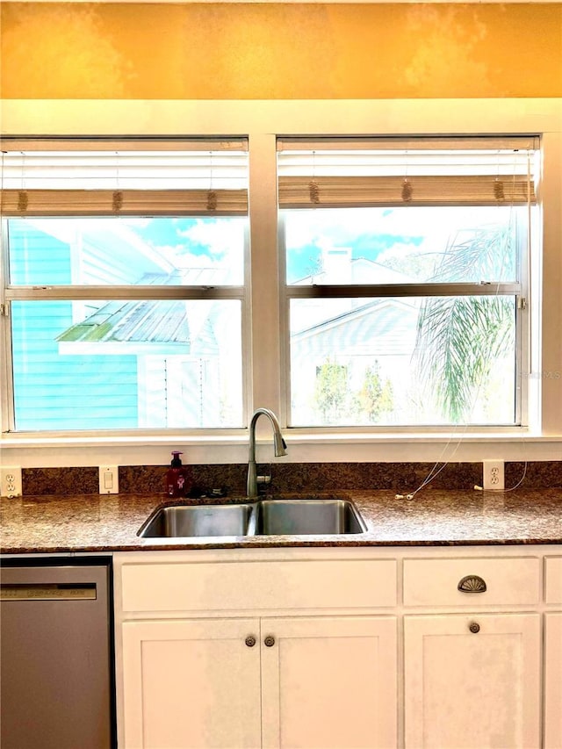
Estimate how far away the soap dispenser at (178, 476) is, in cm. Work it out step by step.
Edges: (176, 450), (176, 497)
Physical size ~ 18.7 cm
Apparent size = 497 - 450 = 47 px
Focal length ~ 490 px
Depth = focal length * physical size / apparent size = 490 * 18.7 / 47 = 195.0 cm
